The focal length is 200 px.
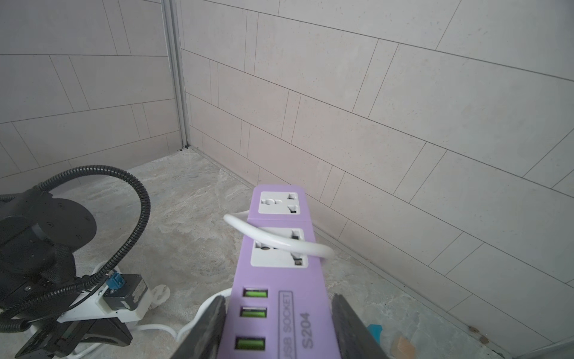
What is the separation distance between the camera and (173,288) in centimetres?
44.1

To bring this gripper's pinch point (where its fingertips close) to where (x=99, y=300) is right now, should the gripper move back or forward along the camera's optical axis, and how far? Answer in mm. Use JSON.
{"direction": "forward", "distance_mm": 139}

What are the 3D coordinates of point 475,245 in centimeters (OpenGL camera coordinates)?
(41.4, -10.8, -42.2)

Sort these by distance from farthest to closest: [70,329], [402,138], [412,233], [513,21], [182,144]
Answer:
[182,144] > [412,233] > [402,138] > [513,21] > [70,329]

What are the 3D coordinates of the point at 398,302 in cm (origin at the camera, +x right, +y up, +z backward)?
(29.7, -25.9, -49.9)

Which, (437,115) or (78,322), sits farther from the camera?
(437,115)

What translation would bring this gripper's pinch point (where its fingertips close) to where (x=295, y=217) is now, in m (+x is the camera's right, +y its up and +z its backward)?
(0.011, 0.033, -0.040)

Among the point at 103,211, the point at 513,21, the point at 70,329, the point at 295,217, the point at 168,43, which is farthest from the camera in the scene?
the point at 168,43

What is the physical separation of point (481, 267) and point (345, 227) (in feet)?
0.956

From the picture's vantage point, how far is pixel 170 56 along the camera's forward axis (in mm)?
701

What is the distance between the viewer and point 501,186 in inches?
14.22

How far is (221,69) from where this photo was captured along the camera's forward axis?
2.033ft

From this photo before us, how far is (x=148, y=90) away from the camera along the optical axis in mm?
702

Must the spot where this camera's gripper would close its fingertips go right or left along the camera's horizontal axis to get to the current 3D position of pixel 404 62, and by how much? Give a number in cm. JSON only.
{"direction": "right", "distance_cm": 23.0}

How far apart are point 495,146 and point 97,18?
3.131 ft

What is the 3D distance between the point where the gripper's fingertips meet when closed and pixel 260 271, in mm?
17

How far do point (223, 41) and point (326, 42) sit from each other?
1.032 feet

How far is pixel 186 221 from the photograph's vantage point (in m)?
0.583

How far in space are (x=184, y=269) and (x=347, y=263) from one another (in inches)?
16.60

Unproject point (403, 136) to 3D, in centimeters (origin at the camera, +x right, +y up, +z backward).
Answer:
(25.7, 10.3, -41.5)

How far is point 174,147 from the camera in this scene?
2.844 feet

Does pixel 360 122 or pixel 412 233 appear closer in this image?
pixel 360 122

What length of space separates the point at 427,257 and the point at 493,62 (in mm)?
381

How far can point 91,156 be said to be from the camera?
0.657 meters

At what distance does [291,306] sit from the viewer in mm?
83

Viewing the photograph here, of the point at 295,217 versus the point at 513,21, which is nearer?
the point at 295,217

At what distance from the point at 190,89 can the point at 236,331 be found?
83.6 centimetres
